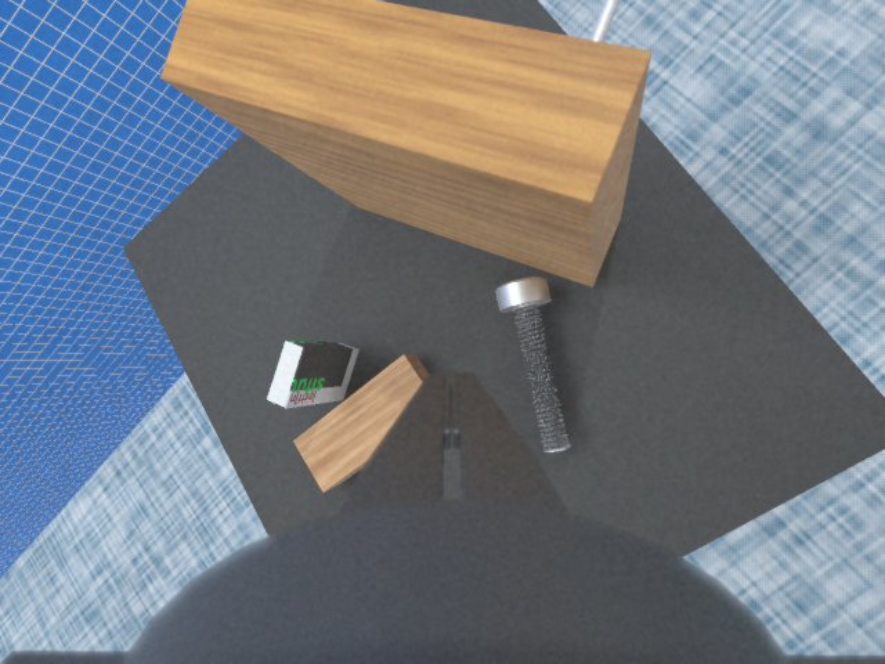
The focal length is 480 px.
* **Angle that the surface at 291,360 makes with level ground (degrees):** 1 degree
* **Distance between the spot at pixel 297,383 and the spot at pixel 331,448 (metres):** 0.06 m
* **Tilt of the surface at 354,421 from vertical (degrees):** 90 degrees
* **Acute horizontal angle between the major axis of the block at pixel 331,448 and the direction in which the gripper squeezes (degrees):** 36 degrees
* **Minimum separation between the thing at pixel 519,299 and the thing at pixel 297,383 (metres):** 0.10 m
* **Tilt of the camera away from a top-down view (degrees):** 18 degrees
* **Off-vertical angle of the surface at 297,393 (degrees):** 1 degree
